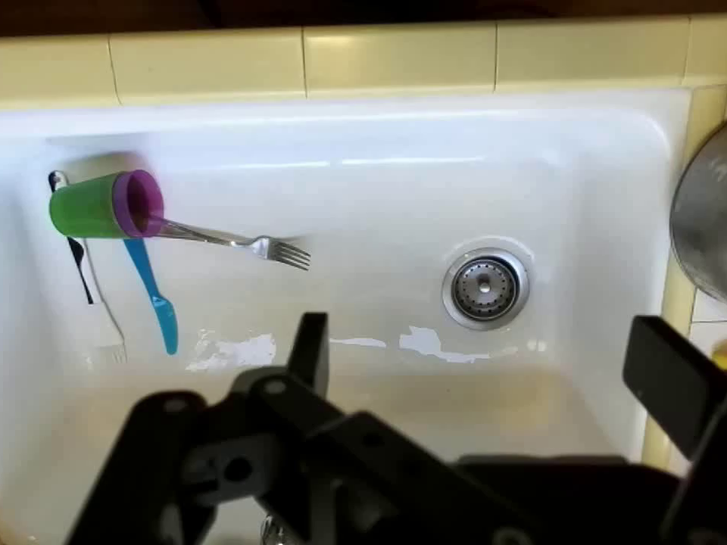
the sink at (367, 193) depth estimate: 66.7 centimeters
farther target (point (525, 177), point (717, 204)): point (525, 177)
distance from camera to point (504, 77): 45.8 centimeters
